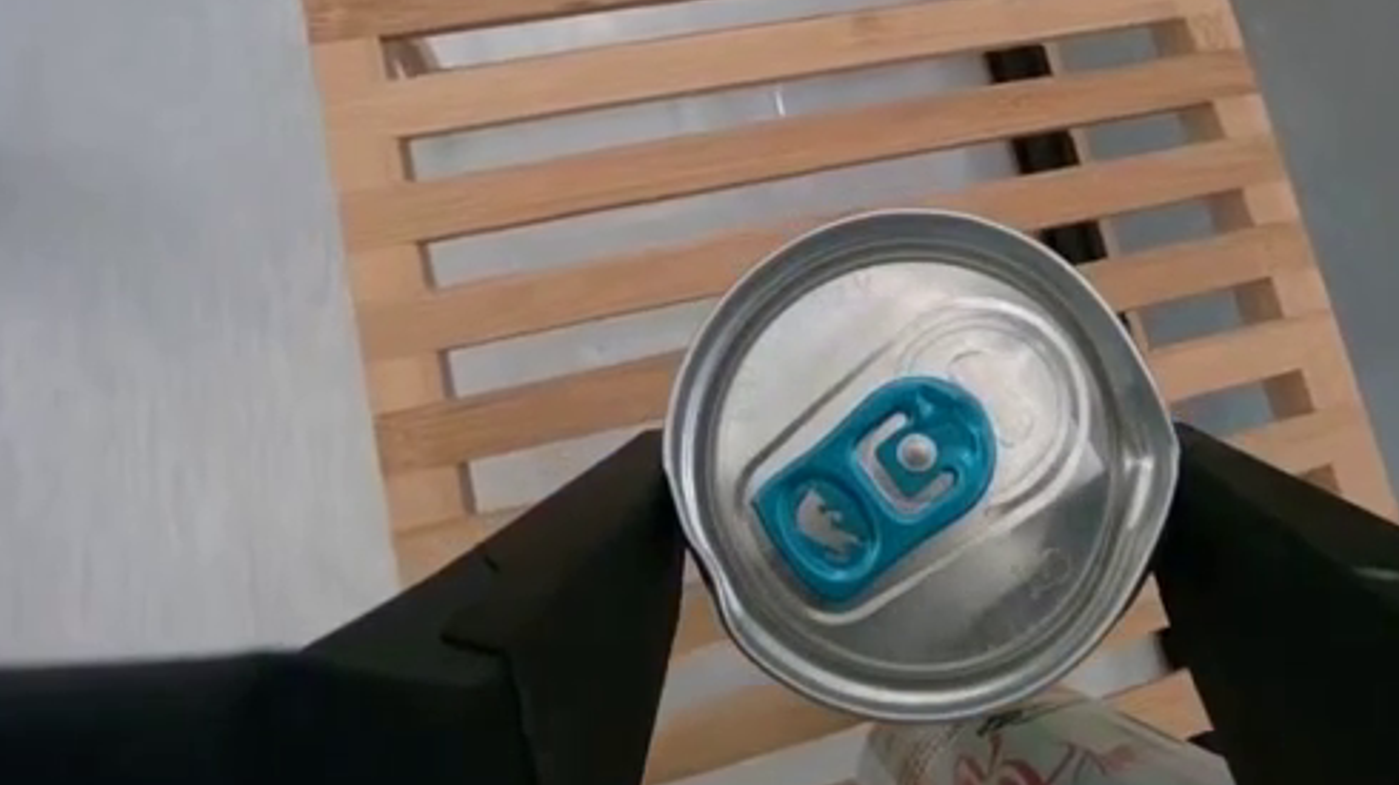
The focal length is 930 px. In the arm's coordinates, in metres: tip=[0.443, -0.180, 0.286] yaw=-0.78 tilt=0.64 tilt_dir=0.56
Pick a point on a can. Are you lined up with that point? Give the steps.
Can: at (920, 441)
Where the gripper would land if lowered vertically: (914, 489)
Error right in the picture: about -0.004 m
Error up in the picture: about 0.004 m
Picture right, in the arm's axes = (cos(yaw), sin(yaw)) = (cos(-0.78), sin(-0.78)) = (0.711, -0.703)
Picture up, in the arm's axes = (-sin(yaw), cos(yaw)) = (0.703, 0.711)
Move = error right * picture right + error up * picture up = -0.004 * (0.711, -0.703) + 0.004 * (0.703, 0.711) = (0.000, 0.006) m
Target = tip + move = (0.443, -0.180) + (0.000, 0.006) = (0.443, -0.174) m
Distance to move = sqrt(0.000^2 + 0.006^2) = 0.006 m
Lined up (within 0.02 m)? 0.006 < 0.02, so yes
